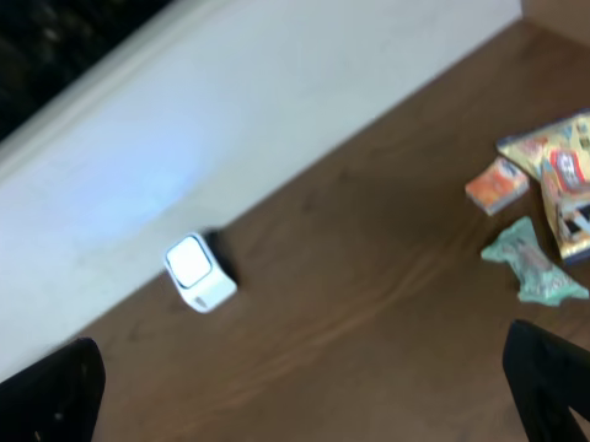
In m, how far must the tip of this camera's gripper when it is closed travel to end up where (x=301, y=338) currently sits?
0.57

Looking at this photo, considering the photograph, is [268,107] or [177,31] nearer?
[177,31]

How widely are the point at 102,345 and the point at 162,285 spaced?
17.8cm

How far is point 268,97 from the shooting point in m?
0.70

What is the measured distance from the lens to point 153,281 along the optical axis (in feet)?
2.85

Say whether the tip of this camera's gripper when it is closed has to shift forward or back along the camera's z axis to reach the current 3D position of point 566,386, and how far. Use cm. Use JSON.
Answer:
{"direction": "back", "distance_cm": 2.4}

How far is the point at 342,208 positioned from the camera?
739 millimetres

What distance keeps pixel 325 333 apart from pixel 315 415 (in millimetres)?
118

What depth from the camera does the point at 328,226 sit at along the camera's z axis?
0.73 metres

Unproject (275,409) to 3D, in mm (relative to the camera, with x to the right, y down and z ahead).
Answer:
(-29, 283, 597)

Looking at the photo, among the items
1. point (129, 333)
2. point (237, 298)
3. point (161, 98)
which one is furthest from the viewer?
point (129, 333)

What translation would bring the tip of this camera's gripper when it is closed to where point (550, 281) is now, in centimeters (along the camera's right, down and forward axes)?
(31.8, 4.1, 39.9)

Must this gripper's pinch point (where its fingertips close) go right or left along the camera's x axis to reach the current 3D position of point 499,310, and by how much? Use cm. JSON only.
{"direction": "right", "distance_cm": 27.2}

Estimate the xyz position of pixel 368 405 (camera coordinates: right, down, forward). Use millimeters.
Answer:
(99, 251, 542)

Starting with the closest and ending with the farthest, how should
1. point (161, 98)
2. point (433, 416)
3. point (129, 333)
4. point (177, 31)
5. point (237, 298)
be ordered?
point (433, 416), point (177, 31), point (161, 98), point (237, 298), point (129, 333)

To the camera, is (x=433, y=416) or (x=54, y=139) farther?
(x=54, y=139)

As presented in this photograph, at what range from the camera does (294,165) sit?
81.8 cm

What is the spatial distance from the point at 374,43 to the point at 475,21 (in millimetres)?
221

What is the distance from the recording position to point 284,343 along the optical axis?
648 mm

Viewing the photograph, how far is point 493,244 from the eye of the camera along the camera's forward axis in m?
0.55

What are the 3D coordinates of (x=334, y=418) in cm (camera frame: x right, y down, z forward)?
(5.5, 27.4, 55.3)

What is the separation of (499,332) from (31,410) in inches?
21.75

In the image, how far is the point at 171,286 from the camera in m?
0.83

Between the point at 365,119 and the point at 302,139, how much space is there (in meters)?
0.14

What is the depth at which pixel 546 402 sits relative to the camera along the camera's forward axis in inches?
3.15

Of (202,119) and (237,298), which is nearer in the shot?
(202,119)

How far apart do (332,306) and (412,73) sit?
483 mm
